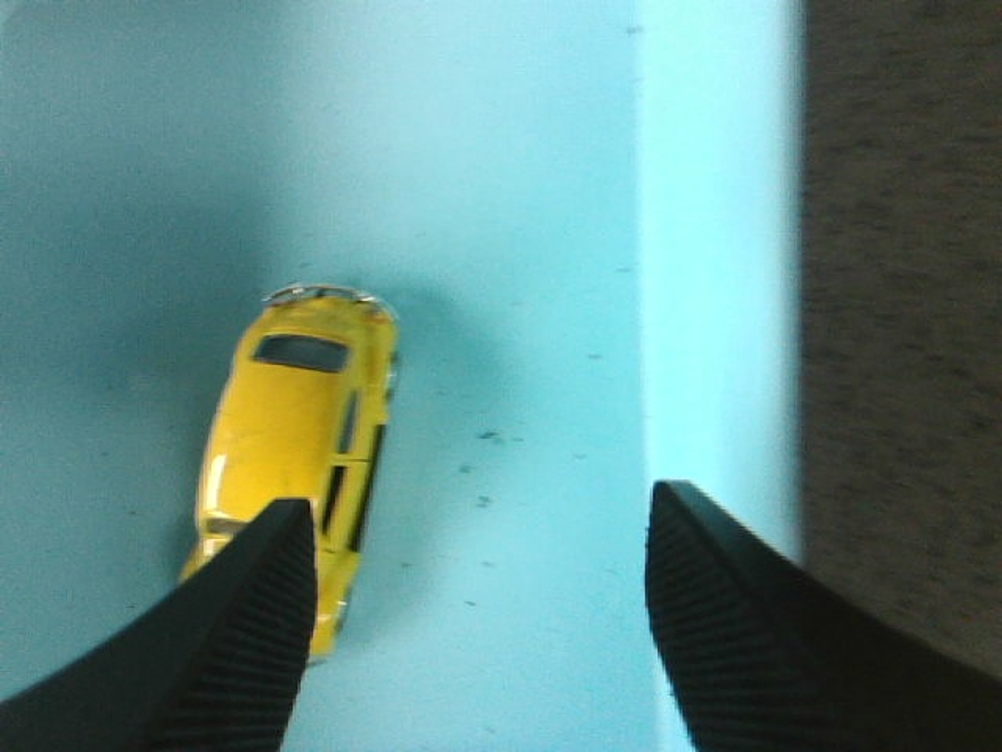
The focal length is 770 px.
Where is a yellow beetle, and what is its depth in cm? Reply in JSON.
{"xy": [304, 403], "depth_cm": 20.6}
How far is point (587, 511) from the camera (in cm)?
23.3
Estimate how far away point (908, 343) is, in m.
0.236
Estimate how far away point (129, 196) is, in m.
0.254
